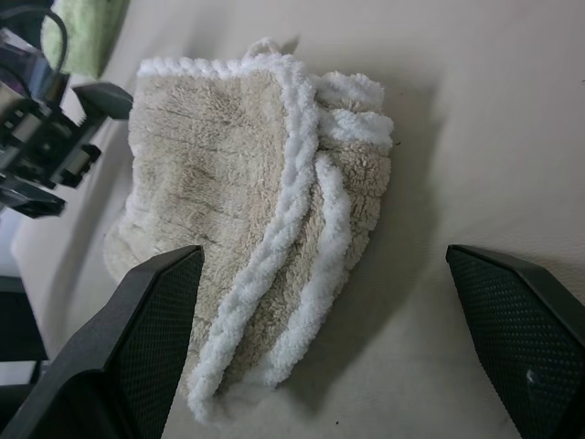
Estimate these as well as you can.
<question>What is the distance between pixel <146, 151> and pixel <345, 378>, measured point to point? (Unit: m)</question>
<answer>0.137</answer>
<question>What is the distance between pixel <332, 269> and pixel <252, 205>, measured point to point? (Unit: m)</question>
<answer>0.042</answer>
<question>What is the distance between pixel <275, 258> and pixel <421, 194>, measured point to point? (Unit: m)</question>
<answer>0.050</answer>
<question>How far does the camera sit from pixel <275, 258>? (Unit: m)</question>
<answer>0.106</answer>
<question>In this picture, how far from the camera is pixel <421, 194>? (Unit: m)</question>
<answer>0.113</answer>
